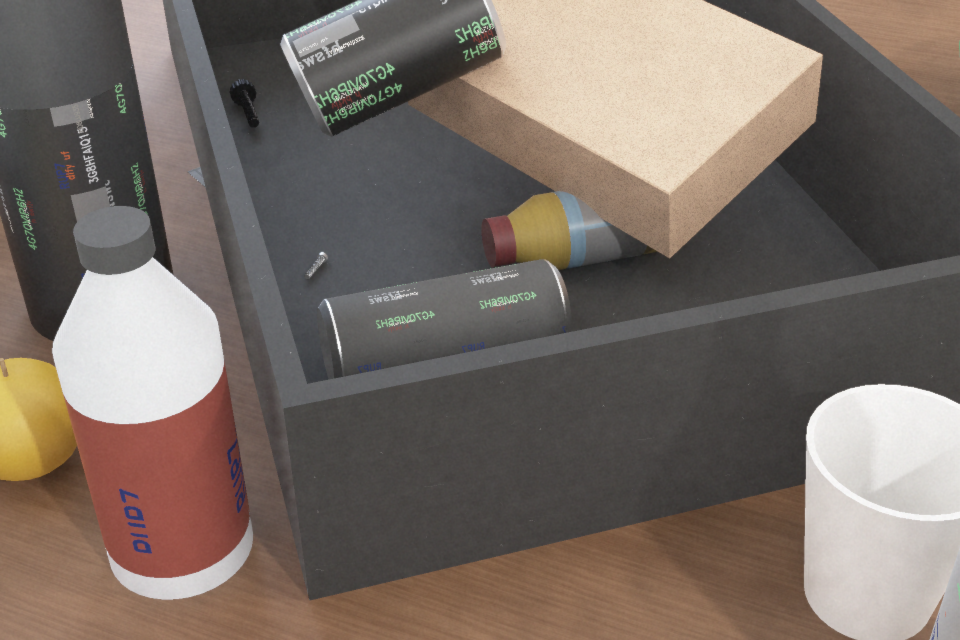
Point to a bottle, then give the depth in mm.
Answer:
(151,414), 529 mm

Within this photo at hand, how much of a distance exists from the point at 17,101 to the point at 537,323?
292 millimetres

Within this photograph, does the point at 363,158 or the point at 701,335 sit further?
the point at 363,158

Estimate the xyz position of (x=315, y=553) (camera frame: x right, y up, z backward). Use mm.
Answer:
(-74, -106, -579)

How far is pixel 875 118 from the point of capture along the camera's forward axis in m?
0.768

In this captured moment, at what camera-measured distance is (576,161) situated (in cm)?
74.9

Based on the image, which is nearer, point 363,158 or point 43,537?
point 43,537

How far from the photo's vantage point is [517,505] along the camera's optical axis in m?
0.600

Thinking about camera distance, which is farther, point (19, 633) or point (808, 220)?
point (808, 220)

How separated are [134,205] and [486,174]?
266 mm

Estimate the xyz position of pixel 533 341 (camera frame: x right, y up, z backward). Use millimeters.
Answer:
(23, -9, -556)

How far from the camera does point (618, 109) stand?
74.9 cm

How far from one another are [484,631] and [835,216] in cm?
40.1

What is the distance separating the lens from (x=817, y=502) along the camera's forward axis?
0.544 meters

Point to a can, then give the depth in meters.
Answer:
(442, 317), 0.685 meters

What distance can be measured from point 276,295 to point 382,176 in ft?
1.040

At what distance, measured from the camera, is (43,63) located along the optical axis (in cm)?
63.7

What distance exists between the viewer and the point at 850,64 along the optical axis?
78.4cm

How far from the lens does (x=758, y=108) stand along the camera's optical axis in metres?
0.735
